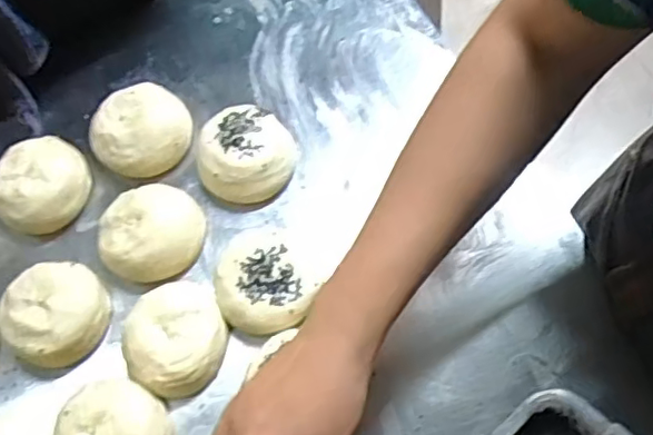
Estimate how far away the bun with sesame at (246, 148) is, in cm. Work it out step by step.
Edges: (195, 154), (299, 154)
Real span ≈ 8.7 cm
Span in the image = 299 − 195 = 104 px
Focal length ≈ 650 px
Distance from the camera = focal length × real span ÷ span in the image = 650 × 8.7 ÷ 104 = 54.4 cm
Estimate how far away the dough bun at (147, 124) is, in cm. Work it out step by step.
Edges: (88, 131), (193, 131)
Real span ≈ 9.1 cm
Span in the image = 193 − 88 = 105 px
Distance from the camera = focal length × real span ÷ span in the image = 650 × 9.1 ÷ 105 = 56.3 cm
